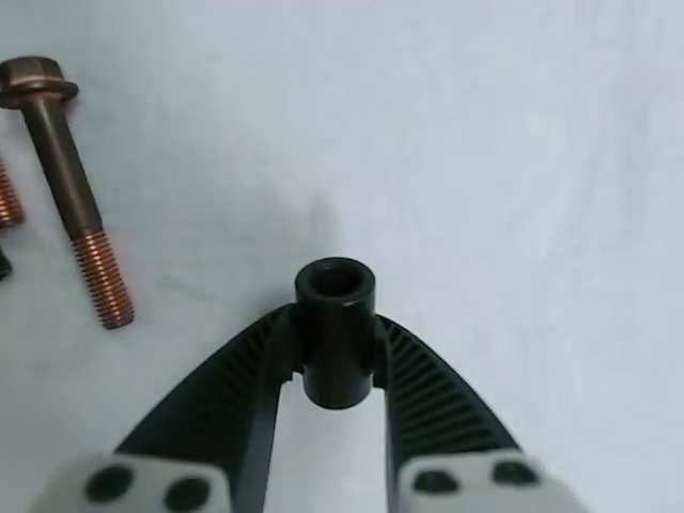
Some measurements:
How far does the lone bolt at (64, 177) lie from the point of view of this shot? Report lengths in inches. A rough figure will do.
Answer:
5 inches.
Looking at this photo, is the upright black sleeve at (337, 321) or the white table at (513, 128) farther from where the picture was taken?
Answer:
The white table.
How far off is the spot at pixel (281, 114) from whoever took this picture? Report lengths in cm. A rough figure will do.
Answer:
14 centimetres.
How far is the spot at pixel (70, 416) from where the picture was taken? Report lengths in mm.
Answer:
148 millimetres.
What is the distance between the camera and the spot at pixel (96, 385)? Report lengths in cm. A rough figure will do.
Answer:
15 centimetres.
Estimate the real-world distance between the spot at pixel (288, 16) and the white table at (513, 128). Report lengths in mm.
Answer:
72 millimetres.
